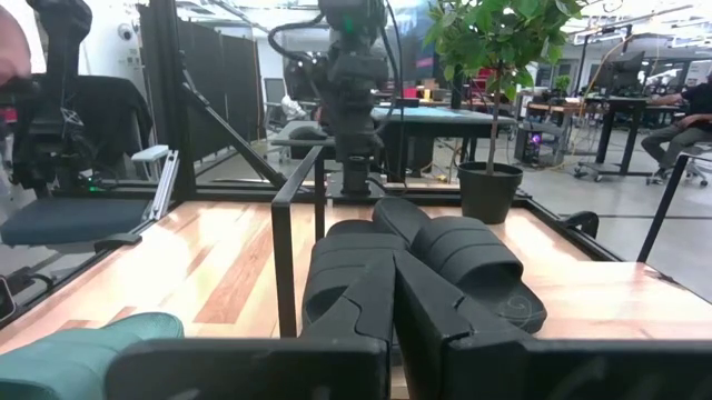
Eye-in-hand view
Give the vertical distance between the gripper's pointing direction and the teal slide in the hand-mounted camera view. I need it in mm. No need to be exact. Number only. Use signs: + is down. 129
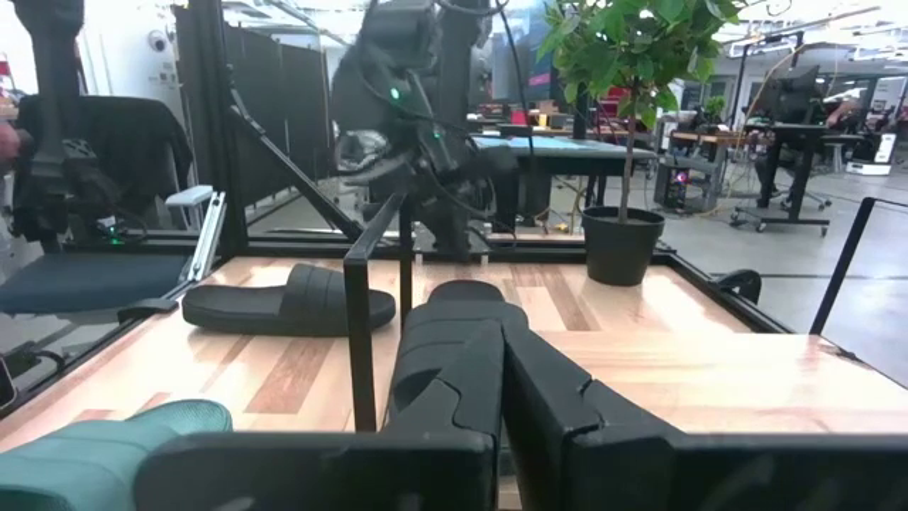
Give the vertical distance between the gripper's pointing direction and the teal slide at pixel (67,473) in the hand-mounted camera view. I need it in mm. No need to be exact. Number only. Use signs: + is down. 130
